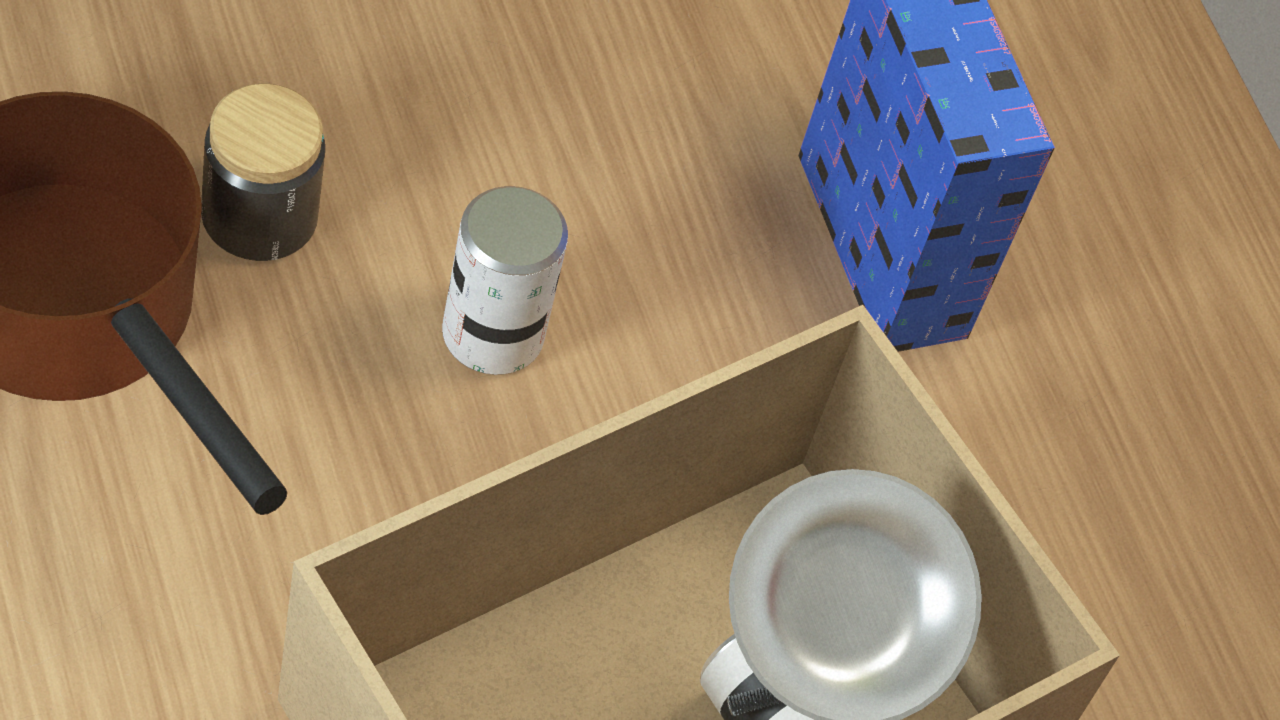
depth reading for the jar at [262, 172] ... 1.82 meters.
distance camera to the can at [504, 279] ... 1.78 meters.
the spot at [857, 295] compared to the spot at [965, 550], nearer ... The spot at [965, 550].
